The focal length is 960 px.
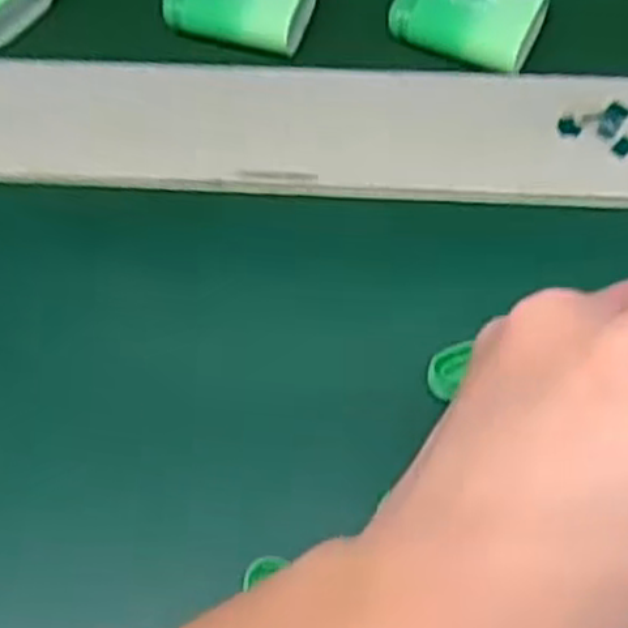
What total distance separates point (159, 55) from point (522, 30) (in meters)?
0.134

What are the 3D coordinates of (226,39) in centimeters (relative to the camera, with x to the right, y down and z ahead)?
(-3.1, -9.9, 36.1)

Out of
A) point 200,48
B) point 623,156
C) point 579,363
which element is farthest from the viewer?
point 200,48

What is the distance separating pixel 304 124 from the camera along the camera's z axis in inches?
13.51

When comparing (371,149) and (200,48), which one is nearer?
(371,149)

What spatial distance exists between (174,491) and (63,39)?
7.22 inches

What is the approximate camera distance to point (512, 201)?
321mm

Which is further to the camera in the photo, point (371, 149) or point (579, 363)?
point (371, 149)

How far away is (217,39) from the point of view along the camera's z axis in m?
0.364

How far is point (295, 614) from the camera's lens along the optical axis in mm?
191

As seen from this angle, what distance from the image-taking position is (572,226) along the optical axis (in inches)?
12.50

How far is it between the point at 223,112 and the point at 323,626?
0.698 feet

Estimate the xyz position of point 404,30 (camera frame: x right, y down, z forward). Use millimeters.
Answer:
(33, -101, 353)

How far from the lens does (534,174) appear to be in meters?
0.324

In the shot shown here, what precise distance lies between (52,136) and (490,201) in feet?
0.504

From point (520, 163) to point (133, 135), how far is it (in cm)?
13.4

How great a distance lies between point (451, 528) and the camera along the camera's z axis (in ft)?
0.615

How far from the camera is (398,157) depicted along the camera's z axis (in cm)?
33.3

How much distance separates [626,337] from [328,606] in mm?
80

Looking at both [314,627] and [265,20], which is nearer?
[314,627]

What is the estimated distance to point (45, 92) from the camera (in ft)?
1.180

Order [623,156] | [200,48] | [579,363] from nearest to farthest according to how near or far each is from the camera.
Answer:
[579,363], [623,156], [200,48]

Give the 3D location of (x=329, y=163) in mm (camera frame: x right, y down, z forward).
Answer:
(6, -51, 332)
